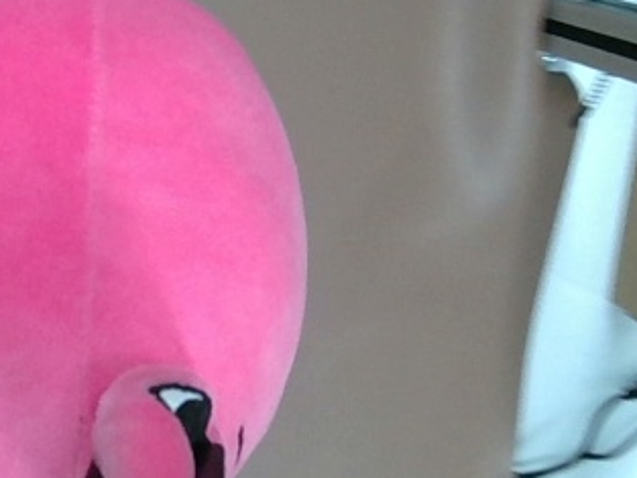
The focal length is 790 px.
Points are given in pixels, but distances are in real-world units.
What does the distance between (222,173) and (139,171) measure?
2.0 cm

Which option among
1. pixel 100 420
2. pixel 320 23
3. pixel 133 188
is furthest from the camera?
pixel 320 23

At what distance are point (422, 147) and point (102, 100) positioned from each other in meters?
0.444

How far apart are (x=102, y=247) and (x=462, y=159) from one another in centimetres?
48.8

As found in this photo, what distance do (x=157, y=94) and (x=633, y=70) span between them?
17.62 inches

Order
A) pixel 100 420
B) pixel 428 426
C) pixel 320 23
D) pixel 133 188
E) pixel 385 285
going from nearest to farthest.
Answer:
pixel 100 420 → pixel 133 188 → pixel 320 23 → pixel 385 285 → pixel 428 426

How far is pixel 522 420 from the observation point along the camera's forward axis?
0.812 meters

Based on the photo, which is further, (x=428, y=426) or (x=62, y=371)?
(x=428, y=426)

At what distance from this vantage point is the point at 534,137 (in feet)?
2.117

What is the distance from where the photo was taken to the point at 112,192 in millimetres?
172

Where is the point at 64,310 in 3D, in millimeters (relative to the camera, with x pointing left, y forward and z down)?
(54, 161, 15)

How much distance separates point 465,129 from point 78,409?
1.633ft

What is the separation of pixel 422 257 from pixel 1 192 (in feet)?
1.652

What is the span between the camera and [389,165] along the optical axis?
0.600m

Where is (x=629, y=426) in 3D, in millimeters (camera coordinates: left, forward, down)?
(-327, 891, 199)

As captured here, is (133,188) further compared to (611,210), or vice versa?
(611,210)

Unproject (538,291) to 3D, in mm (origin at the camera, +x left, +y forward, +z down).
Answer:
(-188, 719, 46)

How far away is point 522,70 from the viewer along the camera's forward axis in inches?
24.17

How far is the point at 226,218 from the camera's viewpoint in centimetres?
18.1

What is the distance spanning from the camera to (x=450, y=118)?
0.605m

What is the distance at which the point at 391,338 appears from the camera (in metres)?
0.671

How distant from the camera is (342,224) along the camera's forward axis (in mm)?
605

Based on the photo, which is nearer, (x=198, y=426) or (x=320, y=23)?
(x=198, y=426)
